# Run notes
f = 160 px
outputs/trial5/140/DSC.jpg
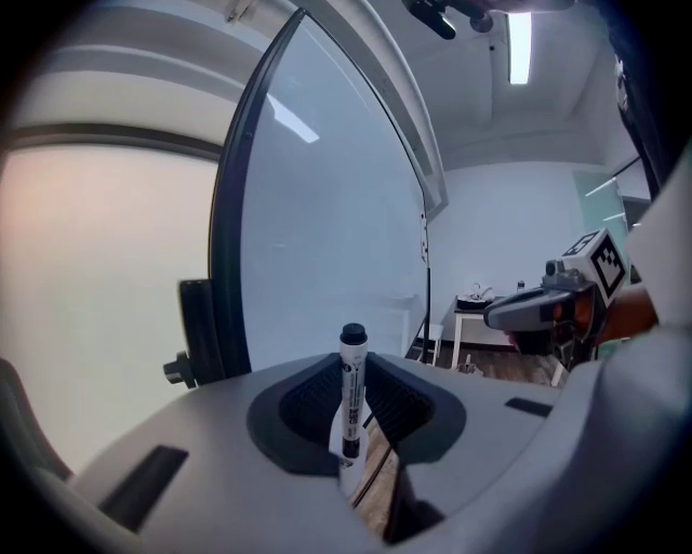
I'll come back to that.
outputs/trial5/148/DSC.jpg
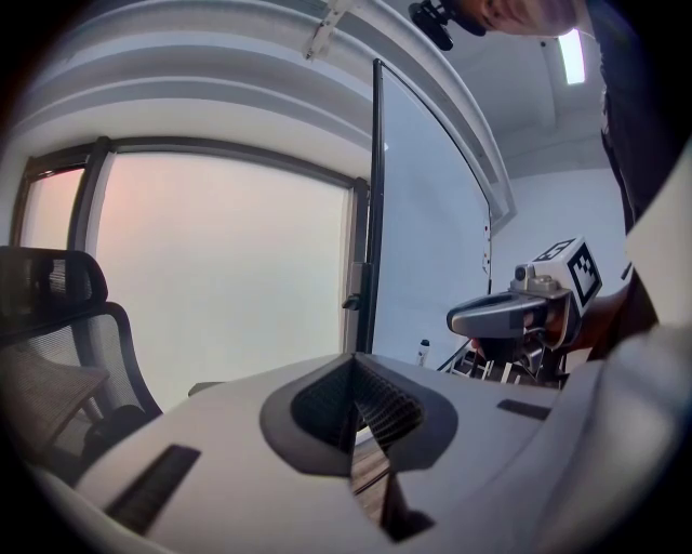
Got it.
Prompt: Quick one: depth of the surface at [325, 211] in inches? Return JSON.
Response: {"value_in": 40.1}

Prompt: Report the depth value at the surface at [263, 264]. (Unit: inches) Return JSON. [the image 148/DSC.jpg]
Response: {"value_in": 32.2}

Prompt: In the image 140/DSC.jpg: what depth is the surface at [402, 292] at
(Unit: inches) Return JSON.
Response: {"value_in": 18.4}

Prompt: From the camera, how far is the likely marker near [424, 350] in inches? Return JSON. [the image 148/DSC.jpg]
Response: {"value_in": 9.6}

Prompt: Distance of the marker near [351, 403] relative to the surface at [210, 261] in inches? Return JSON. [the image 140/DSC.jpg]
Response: {"value_in": 5.6}

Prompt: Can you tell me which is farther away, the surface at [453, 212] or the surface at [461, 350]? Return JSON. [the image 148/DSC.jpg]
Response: {"value": "surface at [461, 350]"}

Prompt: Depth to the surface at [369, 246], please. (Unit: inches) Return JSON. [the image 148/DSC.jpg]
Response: {"value_in": 9.6}

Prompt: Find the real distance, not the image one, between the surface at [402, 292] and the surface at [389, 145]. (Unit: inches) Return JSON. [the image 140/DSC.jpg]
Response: {"value_in": 18.1}

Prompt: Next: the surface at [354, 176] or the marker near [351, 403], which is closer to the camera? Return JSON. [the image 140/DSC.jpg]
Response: {"value": "marker near [351, 403]"}

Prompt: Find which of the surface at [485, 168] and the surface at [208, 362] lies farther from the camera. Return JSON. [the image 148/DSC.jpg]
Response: {"value": "surface at [485, 168]"}

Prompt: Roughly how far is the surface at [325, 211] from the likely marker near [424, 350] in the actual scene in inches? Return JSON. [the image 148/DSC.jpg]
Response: {"value_in": 38.9}

